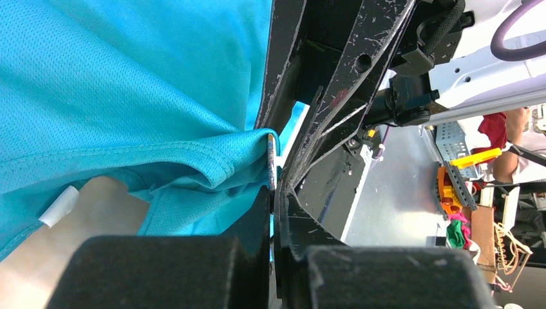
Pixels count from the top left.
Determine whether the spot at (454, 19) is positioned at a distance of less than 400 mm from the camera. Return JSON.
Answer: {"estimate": true}
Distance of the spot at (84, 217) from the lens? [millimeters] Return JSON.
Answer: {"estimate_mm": 204}
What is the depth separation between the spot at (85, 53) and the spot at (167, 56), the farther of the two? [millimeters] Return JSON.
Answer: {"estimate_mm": 117}
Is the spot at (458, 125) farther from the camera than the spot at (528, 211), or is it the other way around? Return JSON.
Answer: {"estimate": "spot at (528, 211)"}
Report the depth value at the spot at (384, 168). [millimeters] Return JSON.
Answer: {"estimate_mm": 582}
